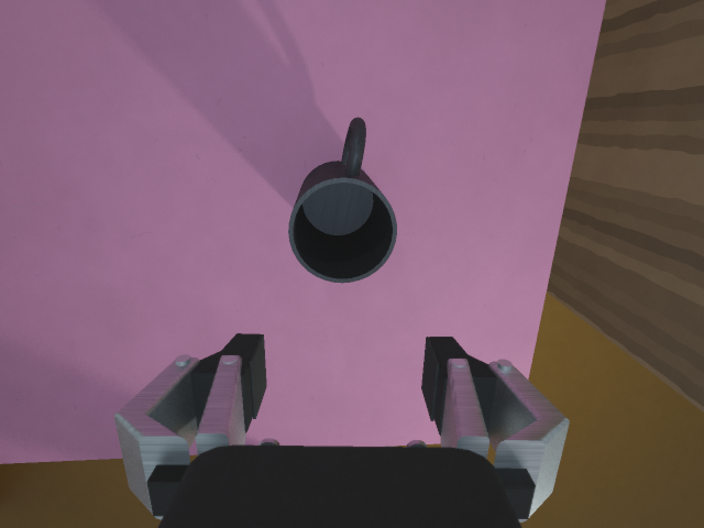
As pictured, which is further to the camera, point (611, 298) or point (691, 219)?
point (611, 298)

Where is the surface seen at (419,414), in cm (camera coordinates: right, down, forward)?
(7.9, 17.5, 44.3)

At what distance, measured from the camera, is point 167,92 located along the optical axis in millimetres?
310

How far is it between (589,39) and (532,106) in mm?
65

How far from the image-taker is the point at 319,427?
0.44 meters

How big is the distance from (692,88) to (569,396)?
1324 mm

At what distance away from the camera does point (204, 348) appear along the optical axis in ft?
1.29

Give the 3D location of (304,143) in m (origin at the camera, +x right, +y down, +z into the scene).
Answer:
(-0.042, -0.105, 0.331)

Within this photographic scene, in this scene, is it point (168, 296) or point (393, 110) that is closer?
point (393, 110)

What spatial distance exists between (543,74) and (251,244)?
11.72 inches

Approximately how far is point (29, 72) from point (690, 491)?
2.65 metres

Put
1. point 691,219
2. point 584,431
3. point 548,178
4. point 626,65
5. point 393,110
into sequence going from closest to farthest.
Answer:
point 393,110 < point 548,178 < point 691,219 < point 626,65 < point 584,431

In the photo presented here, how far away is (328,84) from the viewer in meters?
0.32

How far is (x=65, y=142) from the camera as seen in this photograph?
0.32 m

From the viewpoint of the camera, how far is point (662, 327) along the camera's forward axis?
1.959ft

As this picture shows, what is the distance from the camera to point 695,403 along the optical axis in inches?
21.46

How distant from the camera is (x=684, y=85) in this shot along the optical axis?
1.821ft
